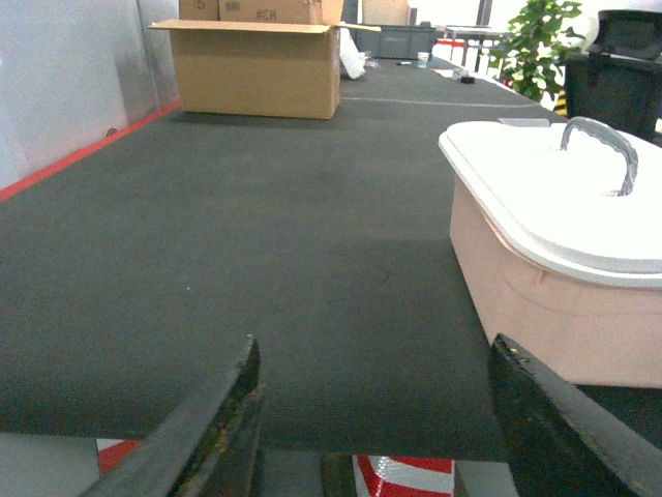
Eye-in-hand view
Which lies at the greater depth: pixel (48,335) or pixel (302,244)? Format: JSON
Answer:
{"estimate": "pixel (302,244)"}
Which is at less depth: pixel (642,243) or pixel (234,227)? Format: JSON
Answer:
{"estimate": "pixel (642,243)"}
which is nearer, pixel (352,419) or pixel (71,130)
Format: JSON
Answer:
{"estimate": "pixel (352,419)"}
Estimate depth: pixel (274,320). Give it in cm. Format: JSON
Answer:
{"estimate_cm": 44.8}
